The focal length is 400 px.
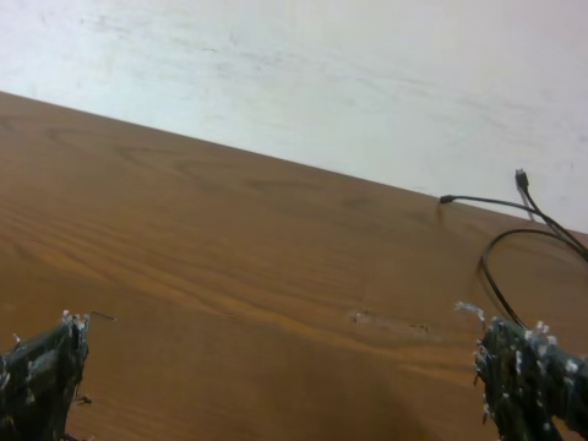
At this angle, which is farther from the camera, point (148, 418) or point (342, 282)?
point (342, 282)

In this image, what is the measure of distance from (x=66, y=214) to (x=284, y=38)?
362 millimetres

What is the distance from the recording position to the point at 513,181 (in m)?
0.584

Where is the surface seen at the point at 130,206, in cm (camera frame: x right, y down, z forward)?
(-18.4, -1.6, 43.6)

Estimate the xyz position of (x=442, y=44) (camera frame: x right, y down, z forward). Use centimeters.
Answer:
(19.0, -22.6, 51.7)

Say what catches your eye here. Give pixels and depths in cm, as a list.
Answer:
- white wall (376, 74): 54.8 cm

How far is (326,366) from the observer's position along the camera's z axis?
30.4 cm

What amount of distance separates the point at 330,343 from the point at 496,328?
245 mm

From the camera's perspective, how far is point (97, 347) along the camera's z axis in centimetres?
27.8

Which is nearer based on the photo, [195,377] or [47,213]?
[195,377]

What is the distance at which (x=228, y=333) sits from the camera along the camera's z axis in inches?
12.30

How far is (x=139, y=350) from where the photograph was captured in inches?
11.09

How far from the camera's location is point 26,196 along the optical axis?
41.4 centimetres

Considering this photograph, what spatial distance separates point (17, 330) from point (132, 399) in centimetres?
10.5

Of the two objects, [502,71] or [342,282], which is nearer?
[342,282]

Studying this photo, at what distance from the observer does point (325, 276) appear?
1.302ft

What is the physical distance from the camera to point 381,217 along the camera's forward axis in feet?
1.713

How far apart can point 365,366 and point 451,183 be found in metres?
0.380
